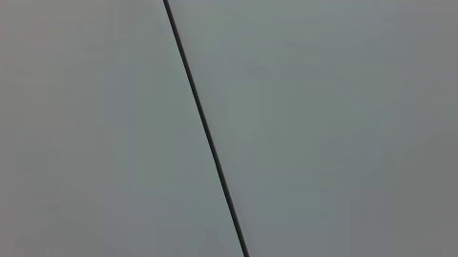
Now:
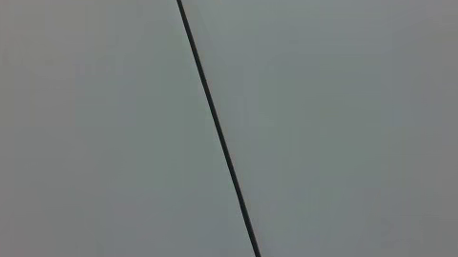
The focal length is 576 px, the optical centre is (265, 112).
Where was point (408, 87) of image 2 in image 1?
[375, 59]
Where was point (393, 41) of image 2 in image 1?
[361, 16]
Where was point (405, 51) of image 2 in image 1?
[372, 26]
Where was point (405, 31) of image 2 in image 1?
[373, 7]
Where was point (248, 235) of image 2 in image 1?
[224, 197]
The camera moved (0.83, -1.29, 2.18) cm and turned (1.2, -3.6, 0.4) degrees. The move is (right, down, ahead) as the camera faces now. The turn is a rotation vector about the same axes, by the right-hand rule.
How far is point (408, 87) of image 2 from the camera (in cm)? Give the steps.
Match in image 1: (375, 59)
Lens distortion: small
Without the rotation = (375, 59) rotated by (-1.2, 3.6, -0.4) degrees = (412, 70)
Parallax in y = 70 - 87 = -17 px
Pixels from centre = 70 - 112 = -42 px
Depth = (focal length * move down - pixels from centre * move ahead) / parallax = (576 * (-1.29) - (-42) * 2.18) / (-17) = (-743.04 - (-91.56)) / (-17) = -651.48 / (-17) = 38.3 cm
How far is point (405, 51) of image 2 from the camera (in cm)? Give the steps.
Match in image 1: (372, 26)
Lens distortion: small
Without the rotation = (372, 26) rotated by (-1.2, 3.6, -0.4) degrees = (409, 36)
Parallax in y = 36 - 51 = -15 px
Pixels from centre = 36 - 112 = -76 px
Depth = (focal length * move down - pixels from centre * move ahead) / parallax = (576 * (-1.29) - (-76) * 2.18) / (-15) = (-743.04 - (-165.68)) / (-15) = -577.36 / (-15) = 38.5 cm
